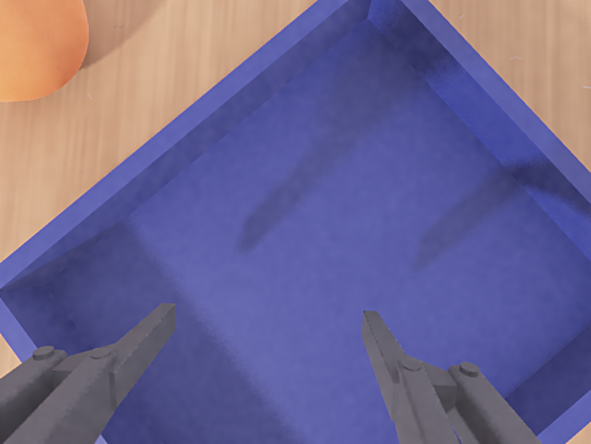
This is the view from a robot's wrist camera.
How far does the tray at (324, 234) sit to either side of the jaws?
Right: 0.9 inches.
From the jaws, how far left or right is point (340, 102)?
Right: 1.2 inches.
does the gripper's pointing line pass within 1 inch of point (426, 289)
No.
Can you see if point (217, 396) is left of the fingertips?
Yes.
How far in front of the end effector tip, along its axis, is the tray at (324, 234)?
1.0 inches.
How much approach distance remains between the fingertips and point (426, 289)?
0.7 inches.
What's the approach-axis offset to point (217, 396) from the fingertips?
0.4 inches.
